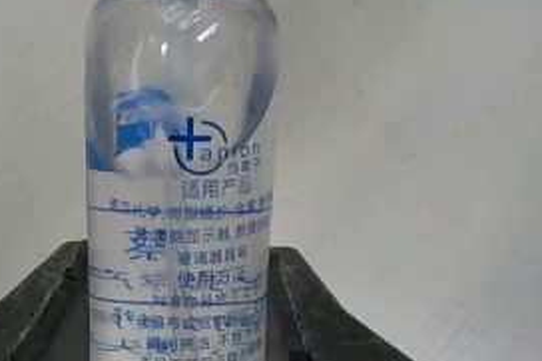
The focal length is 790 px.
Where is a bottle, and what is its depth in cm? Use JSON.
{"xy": [182, 30], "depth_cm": 11.7}
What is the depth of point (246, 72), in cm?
12.3
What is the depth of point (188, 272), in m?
0.124
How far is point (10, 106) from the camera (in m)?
0.347
